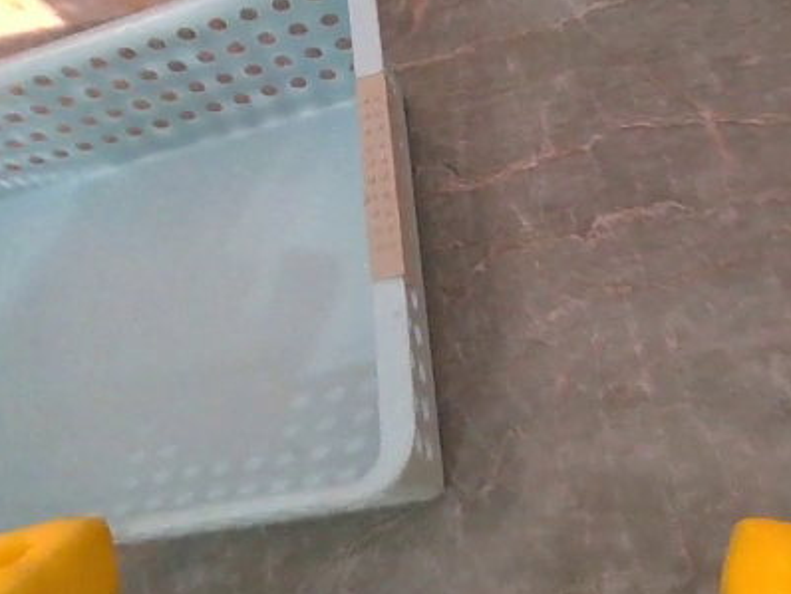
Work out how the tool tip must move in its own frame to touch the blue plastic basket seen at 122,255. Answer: 149 millimeters left, 93 millimeters down, 281 millimeters forward
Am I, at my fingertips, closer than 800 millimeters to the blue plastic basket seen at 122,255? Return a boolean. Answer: True
